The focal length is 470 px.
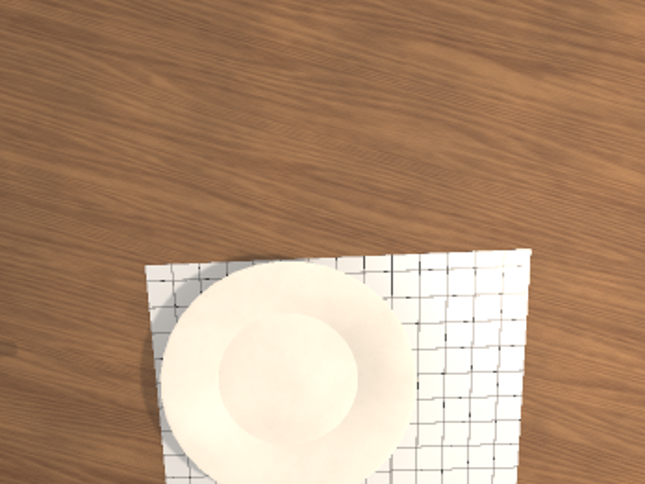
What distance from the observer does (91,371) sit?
0.32 m

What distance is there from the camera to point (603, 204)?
341mm

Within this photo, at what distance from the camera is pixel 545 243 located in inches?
13.37

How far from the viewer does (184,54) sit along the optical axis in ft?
1.00

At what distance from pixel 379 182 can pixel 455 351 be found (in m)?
0.13

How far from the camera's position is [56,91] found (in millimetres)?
298

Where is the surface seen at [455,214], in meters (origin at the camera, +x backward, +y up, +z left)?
(-0.331, 0.017, -0.085)

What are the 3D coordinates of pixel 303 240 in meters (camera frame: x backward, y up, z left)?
(-0.323, 0.000, 0.015)

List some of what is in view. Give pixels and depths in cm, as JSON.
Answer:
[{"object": "plate", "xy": [288, 381], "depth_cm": 32.7}]

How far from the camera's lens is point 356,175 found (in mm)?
322

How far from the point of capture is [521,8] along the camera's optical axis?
1.058ft

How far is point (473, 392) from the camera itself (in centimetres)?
34.5
